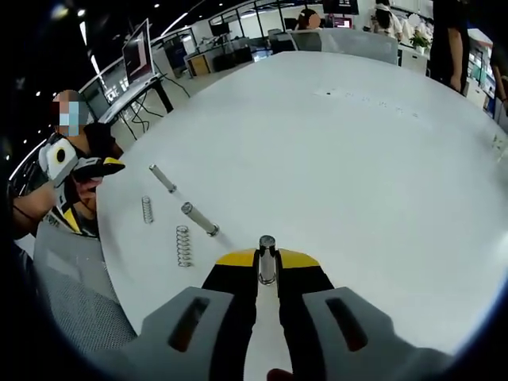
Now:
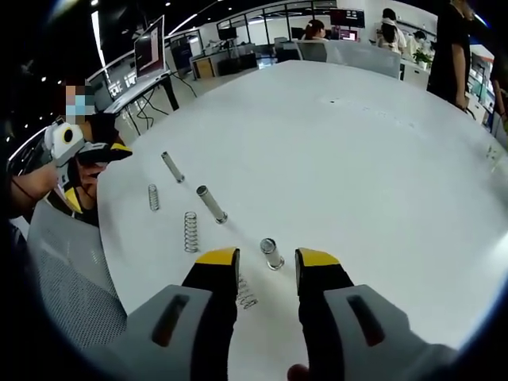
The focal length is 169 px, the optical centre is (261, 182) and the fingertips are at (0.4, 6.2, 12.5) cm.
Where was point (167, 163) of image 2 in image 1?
[157, 176]
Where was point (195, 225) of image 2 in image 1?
[187, 239]
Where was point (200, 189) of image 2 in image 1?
[185, 207]
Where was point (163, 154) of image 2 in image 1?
[152, 167]
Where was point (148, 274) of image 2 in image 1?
[147, 287]
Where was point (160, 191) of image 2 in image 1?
[153, 203]
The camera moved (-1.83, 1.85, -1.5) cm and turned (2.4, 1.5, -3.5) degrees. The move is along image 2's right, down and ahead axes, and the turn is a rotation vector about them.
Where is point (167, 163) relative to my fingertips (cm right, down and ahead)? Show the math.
In image 1: (157, 176)
Lens distortion: too large to triangulate
Depth: about 24.3 cm
Right of the camera: about -15.2 cm
Down from the camera: about -3.1 cm
From the fingertips = (right, down, depth) - fingertips = (-15.2, -3.1, 24.3) - (0.4, 6.2, 12.5) = (-15.6, -9.3, 11.8) cm
Would the fingertips close on that exact spot? no
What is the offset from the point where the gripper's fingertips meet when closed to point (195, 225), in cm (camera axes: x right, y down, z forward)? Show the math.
In image 1: (187, 239)
Lens distortion: too large to triangulate
Depth: about 19.9 cm
Right of the camera: about -8.4 cm
Down from the camera: about 5.5 cm
From the fingertips = (right, down, depth) - fingertips = (-8.4, 5.5, 19.9) - (0.4, 6.2, 12.5) = (-8.8, -0.7, 7.4) cm
Would the fingertips close on that exact spot? no
